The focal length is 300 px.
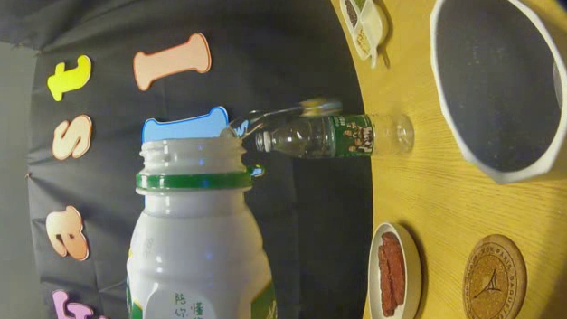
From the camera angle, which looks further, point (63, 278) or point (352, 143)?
point (63, 278)

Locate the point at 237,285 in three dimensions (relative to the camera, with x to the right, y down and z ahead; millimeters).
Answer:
(-12, 41, 77)

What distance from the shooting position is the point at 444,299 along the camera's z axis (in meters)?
0.232

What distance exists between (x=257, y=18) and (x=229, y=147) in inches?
34.18

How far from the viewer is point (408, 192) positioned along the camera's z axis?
378 mm

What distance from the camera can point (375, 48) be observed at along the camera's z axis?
1.431 feet

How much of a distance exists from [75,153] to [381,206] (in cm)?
99.0

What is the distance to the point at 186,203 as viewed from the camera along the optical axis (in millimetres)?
79

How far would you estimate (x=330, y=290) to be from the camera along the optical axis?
2.327ft

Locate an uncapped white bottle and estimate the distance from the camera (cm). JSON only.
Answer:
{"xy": [198, 286], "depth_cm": 7.2}

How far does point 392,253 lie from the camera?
365mm

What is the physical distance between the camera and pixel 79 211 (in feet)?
2.828

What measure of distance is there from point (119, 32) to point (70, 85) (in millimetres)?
306

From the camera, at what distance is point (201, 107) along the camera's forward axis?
0.822 metres

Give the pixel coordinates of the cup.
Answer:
(510, 82)

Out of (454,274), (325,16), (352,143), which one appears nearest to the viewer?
(454,274)

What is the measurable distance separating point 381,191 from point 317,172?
0.869 ft

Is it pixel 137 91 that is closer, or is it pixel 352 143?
pixel 352 143

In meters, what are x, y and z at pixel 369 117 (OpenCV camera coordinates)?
(0.116, -0.067, 0.383)
